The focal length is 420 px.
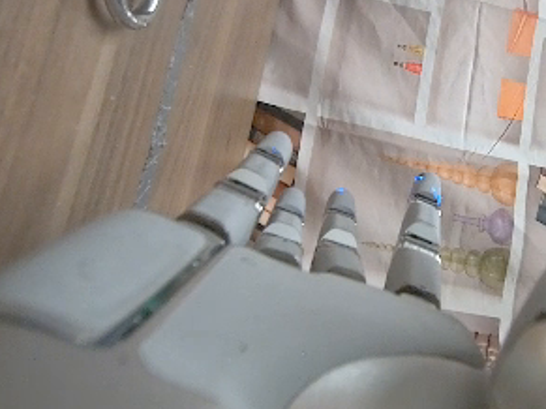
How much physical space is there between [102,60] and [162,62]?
0.066 metres

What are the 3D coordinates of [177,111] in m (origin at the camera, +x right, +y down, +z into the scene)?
(-0.065, -0.065, 0.343)

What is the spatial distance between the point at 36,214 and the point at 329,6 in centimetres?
47.3

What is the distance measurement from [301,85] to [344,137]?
0.289 ft

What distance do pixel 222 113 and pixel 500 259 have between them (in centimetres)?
39.7

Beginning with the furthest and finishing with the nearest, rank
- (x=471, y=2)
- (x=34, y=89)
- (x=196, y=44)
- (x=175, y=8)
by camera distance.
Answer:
(x=471, y=2) → (x=196, y=44) → (x=175, y=8) → (x=34, y=89)

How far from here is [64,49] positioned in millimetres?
215

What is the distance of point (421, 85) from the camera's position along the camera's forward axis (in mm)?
553

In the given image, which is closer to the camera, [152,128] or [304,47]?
[152,128]

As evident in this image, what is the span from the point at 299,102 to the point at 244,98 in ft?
0.289

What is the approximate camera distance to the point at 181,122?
0.354 m

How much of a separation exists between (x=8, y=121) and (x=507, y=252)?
0.538 meters

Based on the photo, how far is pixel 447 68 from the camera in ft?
1.794

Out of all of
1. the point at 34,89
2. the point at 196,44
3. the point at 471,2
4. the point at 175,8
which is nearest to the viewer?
the point at 34,89

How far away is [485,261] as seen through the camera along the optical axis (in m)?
0.532

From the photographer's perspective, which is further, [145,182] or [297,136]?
[297,136]

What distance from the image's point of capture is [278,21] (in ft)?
1.931

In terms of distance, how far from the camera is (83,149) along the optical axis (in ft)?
0.804

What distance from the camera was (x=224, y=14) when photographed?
0.392 meters

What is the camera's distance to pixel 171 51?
313 mm

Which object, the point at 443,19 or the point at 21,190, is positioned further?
the point at 443,19

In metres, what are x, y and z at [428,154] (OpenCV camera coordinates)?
(0.212, -0.063, 0.544)

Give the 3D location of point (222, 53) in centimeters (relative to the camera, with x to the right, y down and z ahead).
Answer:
(-4.2, -12.9, 40.9)
